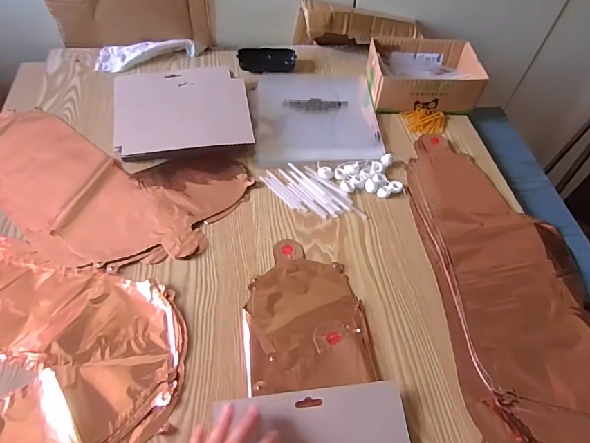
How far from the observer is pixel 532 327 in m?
0.47

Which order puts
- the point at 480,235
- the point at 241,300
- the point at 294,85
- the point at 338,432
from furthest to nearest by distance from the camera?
the point at 294,85, the point at 480,235, the point at 241,300, the point at 338,432

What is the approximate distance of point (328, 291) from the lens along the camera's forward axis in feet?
1.63

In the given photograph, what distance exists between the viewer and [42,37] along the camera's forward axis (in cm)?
105.4

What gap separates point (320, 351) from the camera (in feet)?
1.48

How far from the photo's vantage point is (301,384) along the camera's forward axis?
42.9 centimetres

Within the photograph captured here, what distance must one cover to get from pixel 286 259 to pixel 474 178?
1.083ft

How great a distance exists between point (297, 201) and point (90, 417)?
36.0cm

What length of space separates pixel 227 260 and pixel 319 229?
13.5cm

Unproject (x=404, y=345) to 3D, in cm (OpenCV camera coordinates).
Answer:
(13.0, 14.7, 46.3)

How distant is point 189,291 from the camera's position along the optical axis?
0.49 meters

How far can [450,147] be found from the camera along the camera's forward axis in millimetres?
663

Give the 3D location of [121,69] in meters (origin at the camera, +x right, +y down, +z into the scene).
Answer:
(-0.330, -0.288, 0.744)

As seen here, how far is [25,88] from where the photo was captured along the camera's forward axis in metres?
0.71

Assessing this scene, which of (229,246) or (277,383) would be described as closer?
(277,383)

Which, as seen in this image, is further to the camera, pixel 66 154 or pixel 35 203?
pixel 66 154

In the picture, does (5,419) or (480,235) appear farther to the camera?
(480,235)

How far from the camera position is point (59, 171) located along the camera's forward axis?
0.59 meters

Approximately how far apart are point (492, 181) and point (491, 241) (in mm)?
129

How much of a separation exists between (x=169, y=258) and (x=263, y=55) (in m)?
0.45

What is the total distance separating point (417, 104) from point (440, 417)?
496mm

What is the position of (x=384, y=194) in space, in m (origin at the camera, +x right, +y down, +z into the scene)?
(0.134, -0.041, 0.590)

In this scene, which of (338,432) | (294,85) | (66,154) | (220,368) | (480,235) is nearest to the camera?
(338,432)
